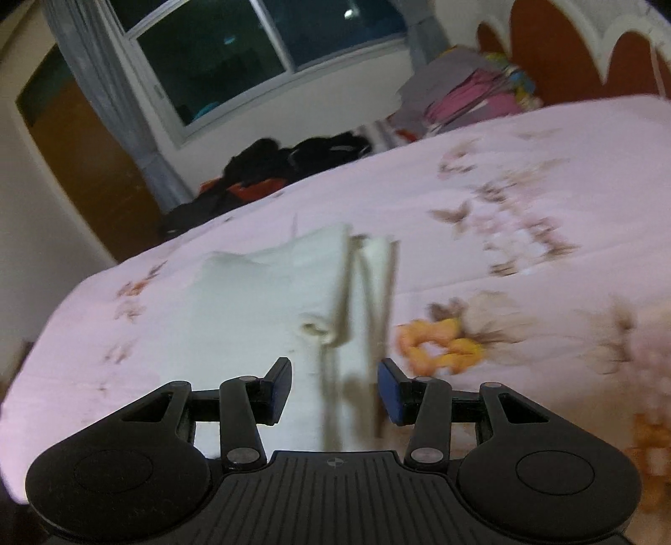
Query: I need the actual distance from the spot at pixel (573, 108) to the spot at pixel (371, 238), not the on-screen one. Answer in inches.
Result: 19.8 in
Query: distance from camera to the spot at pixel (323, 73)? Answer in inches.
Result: 60.3 in
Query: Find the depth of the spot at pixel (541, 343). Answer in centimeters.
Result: 18.0 cm
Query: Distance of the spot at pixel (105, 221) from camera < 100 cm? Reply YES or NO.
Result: NO
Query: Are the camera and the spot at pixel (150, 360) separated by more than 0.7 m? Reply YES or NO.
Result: NO
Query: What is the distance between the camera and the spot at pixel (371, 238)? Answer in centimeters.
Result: 32.5 cm
